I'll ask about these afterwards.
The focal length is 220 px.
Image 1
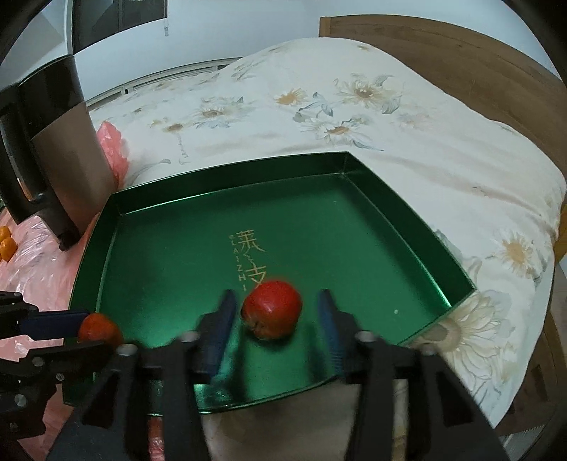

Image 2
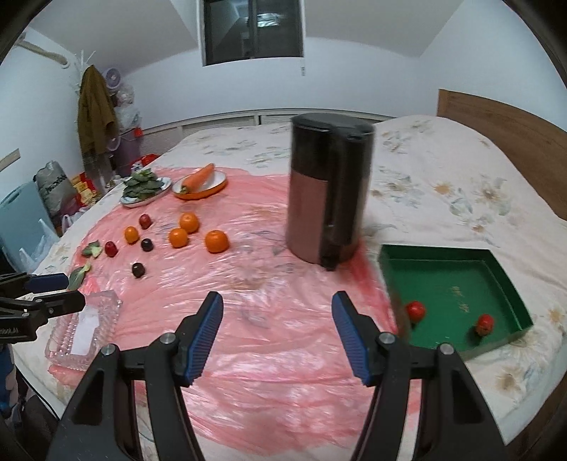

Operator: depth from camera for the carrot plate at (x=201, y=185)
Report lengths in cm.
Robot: 59.6
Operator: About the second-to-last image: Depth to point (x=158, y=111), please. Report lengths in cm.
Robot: 50.2
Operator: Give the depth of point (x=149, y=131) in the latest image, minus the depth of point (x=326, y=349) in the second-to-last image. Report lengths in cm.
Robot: 173.1
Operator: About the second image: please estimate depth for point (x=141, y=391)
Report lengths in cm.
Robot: 17.1
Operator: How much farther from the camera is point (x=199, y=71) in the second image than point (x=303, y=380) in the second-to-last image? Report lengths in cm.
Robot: 140.5
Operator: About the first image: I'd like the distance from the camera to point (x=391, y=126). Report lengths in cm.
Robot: 35.8
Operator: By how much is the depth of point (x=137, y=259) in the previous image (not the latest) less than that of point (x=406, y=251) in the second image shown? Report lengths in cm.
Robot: 17.8
